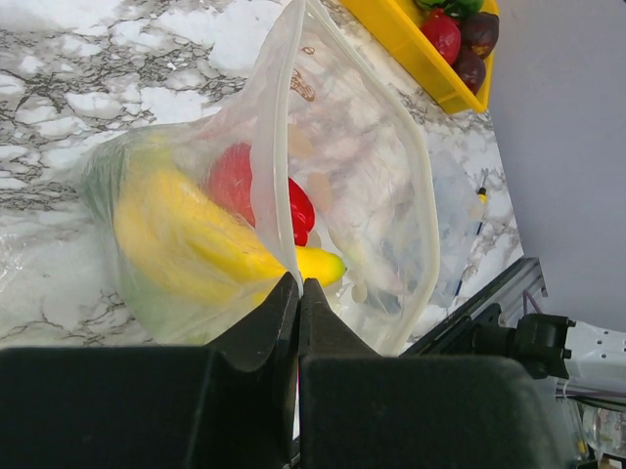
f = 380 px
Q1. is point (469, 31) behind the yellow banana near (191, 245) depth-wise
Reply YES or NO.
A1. YES

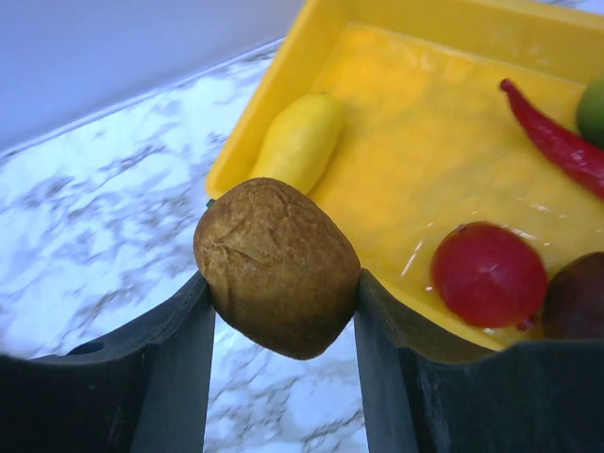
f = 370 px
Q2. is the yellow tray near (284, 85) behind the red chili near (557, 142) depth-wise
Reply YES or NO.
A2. YES

